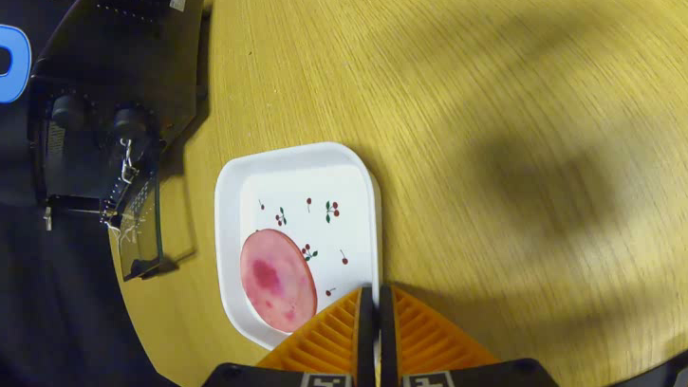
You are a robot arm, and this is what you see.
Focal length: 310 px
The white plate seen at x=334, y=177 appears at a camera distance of 18.1 centimetres.
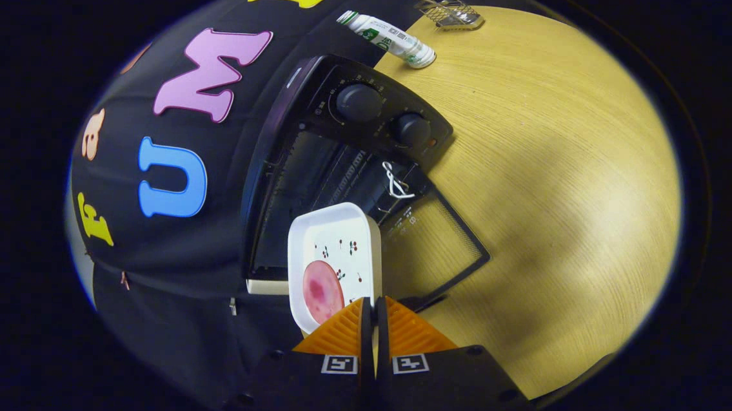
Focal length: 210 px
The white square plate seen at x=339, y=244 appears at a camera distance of 18.7 centimetres.
